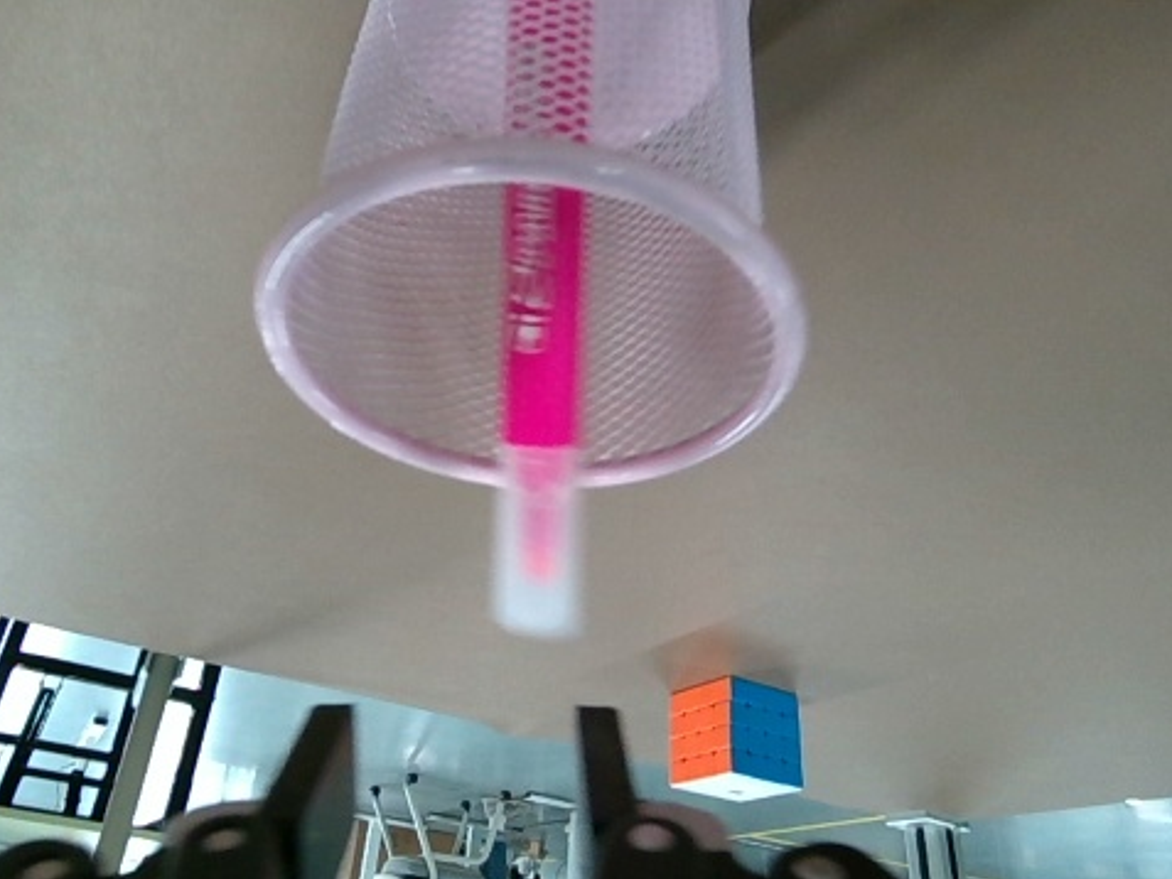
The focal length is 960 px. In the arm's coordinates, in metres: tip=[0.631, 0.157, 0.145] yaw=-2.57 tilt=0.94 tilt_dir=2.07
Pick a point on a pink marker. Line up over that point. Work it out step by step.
Pink marker: at (546, 60)
Where the gripper would land: (496, 470)
Offset right in the image ≈ 0.008 m
Offset up in the image ≈ 0.081 m
Image right, in the arm's axes = (cos(yaw), sin(yaw)) = (cos(-2.57), sin(-2.57)) = (-0.841, -0.541)
Image up, in the arm's axes = (-sin(yaw), cos(yaw)) = (0.541, -0.841)
Move = offset right × image right + offset up × image up = 0.008 × (-0.841, -0.541) + 0.081 × (0.541, -0.841) = (0.037, -0.072) m
Target = tip + move = (0.631, 0.157) + (0.037, -0.072) = (0.668, 0.085) m
Distance to move = √(0.037² + (-0.072)²) = 0.081 m
Already lined up (within 0.02 m)? 0.081 ≥ 0.02, so no
